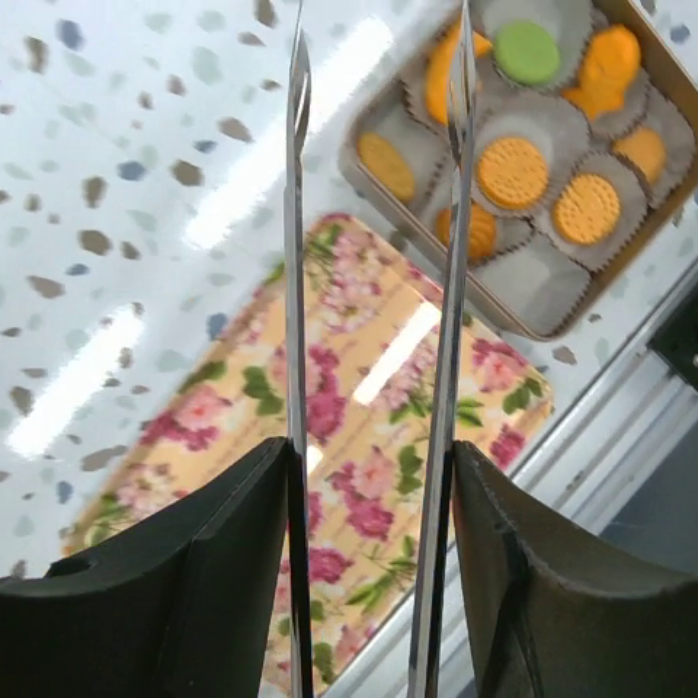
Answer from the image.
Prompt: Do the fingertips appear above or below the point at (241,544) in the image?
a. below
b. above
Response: b

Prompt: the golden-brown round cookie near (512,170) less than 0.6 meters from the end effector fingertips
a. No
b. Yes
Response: b

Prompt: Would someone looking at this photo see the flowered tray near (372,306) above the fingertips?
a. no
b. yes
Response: b

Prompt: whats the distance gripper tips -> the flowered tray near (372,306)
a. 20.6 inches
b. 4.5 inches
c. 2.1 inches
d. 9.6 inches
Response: d

